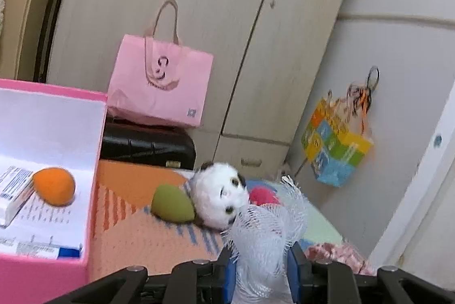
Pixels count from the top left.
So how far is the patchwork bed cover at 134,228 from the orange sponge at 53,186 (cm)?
approx. 10.3 centimetres
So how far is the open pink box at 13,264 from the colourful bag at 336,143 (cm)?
approx. 92.8 centimetres
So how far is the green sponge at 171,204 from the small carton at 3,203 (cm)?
approx. 19.0 centimetres
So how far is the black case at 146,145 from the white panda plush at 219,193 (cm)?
approx. 62.9 centimetres
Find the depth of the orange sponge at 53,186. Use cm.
approx. 26.9 centimetres
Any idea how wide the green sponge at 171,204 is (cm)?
approx. 5.0 centimetres
